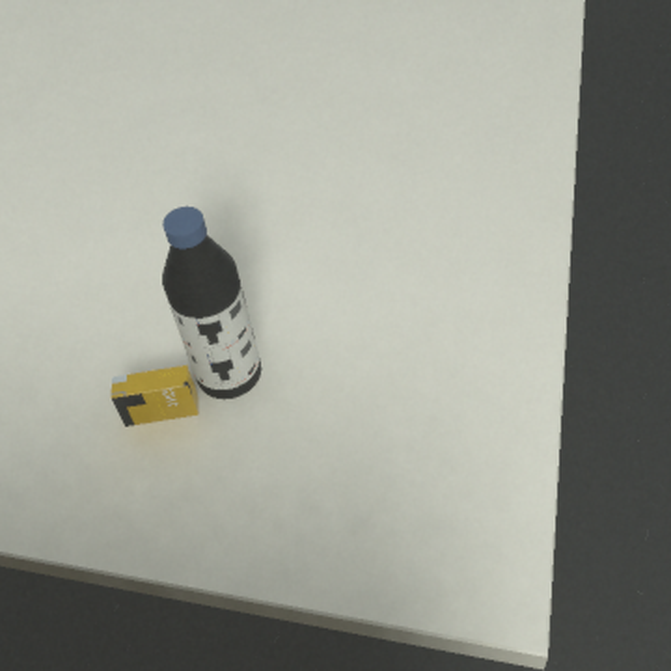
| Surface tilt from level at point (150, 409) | 90° |
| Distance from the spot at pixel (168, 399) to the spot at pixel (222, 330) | 0.09 m |
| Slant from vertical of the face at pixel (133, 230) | 90° |
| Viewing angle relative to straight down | 38° |
